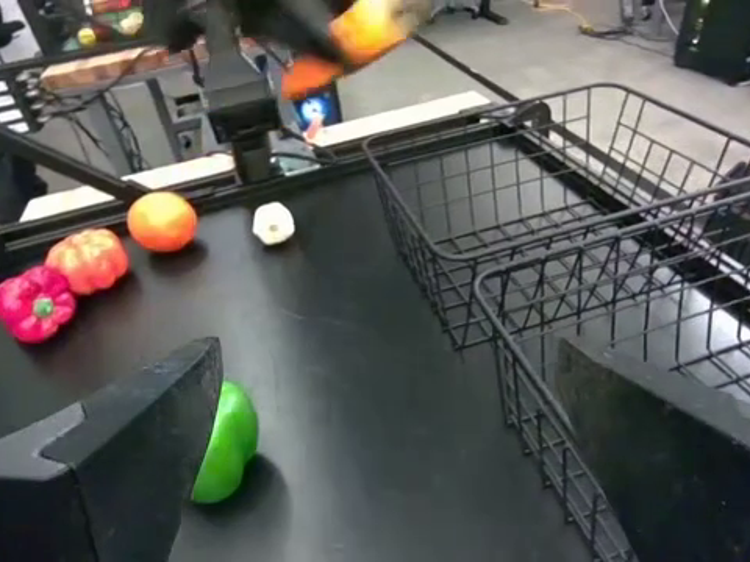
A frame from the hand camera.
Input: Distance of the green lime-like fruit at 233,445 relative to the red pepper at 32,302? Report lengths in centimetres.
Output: about 30.9 centimetres
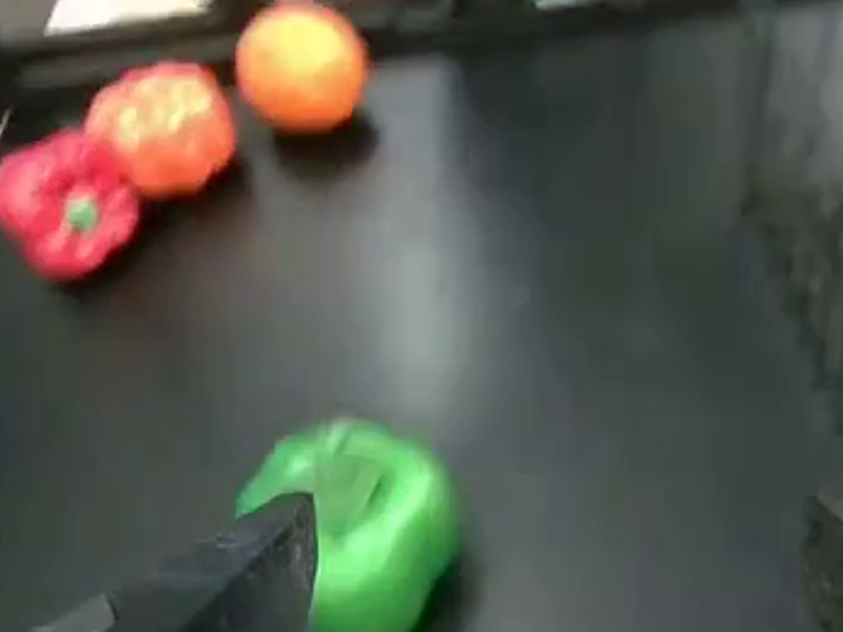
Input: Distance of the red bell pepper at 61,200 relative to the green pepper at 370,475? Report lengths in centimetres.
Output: about 27.9 centimetres
